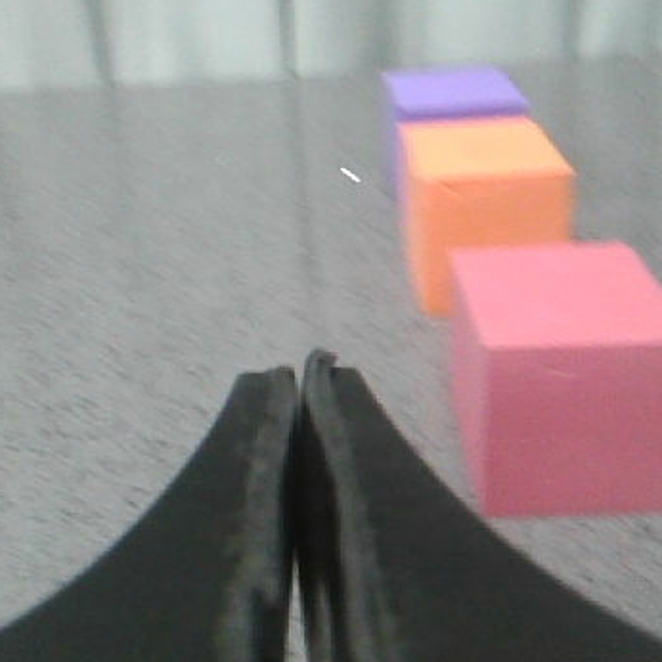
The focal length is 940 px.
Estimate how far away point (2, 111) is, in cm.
68.5
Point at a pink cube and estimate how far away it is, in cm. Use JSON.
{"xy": [576, 356], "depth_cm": 26.5}
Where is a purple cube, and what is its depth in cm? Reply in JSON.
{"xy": [475, 92], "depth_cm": 47.1}
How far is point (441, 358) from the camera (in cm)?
36.7
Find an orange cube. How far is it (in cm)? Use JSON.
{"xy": [492, 184], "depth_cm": 37.2}
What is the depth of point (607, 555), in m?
0.271
